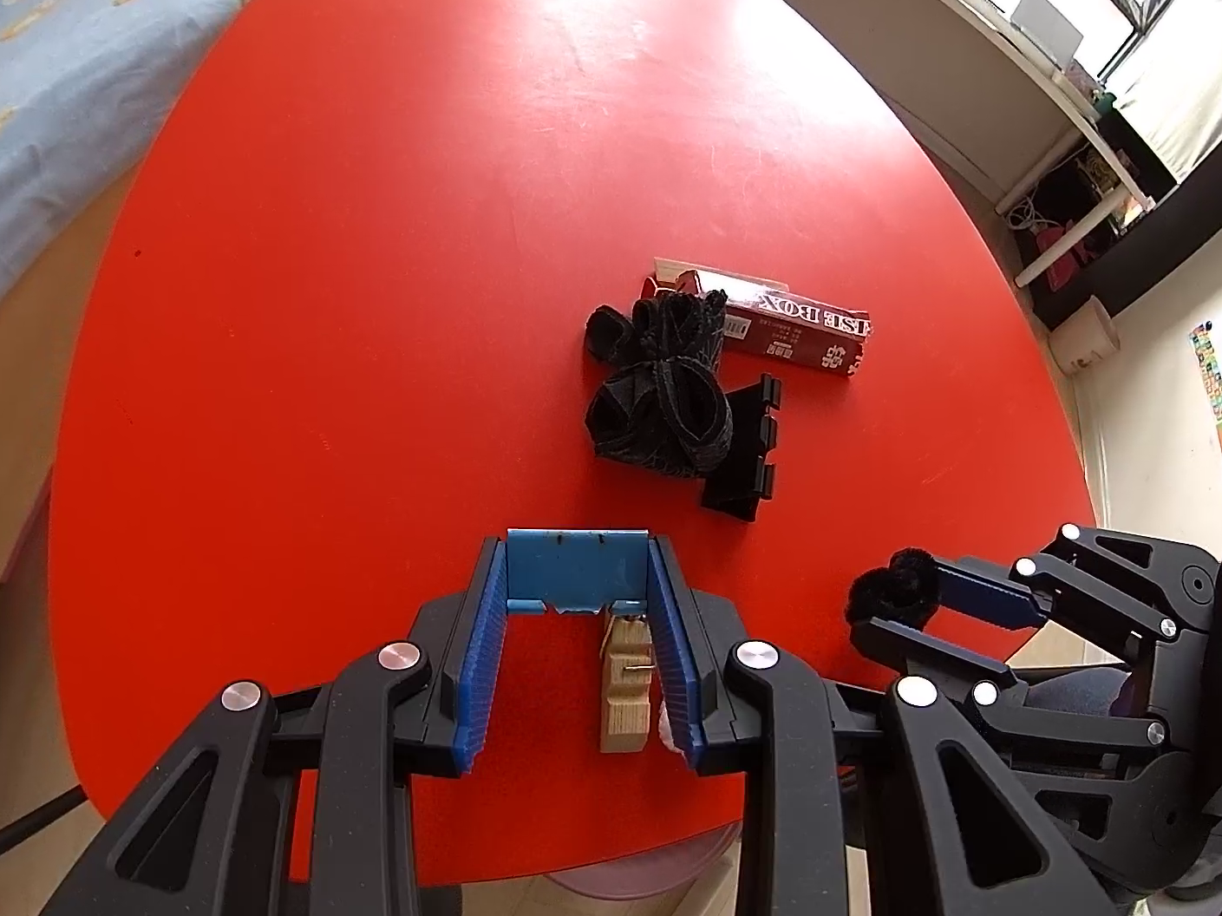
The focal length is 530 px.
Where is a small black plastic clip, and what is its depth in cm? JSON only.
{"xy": [741, 480], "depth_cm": 14.8}
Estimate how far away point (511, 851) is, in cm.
10.7
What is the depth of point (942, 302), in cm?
24.7
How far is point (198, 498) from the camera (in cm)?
12.5
